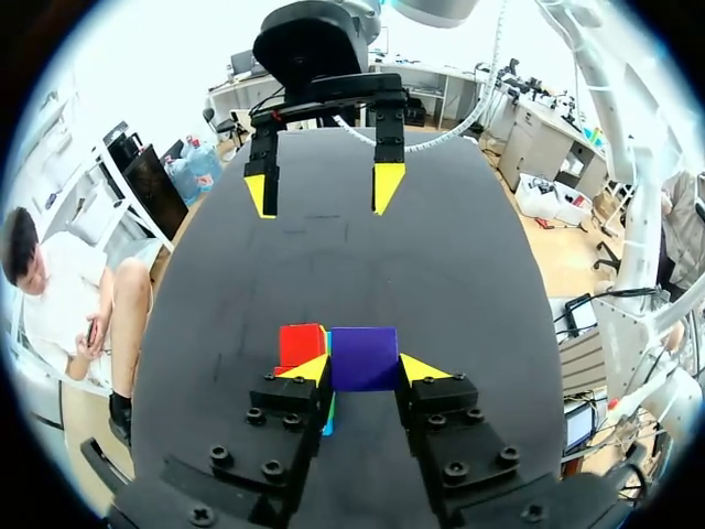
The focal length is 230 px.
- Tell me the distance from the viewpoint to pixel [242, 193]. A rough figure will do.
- about 43 cm
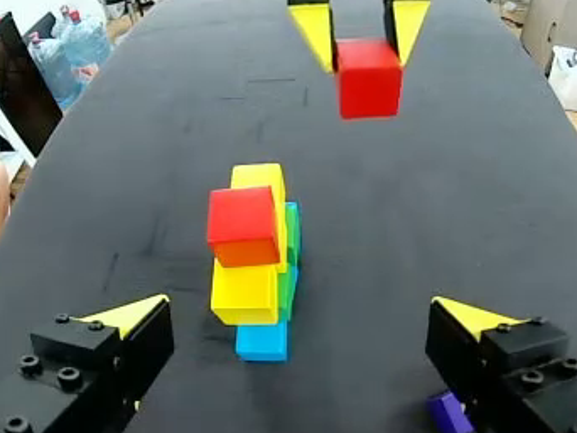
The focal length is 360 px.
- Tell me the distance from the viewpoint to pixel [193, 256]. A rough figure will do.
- about 29 cm
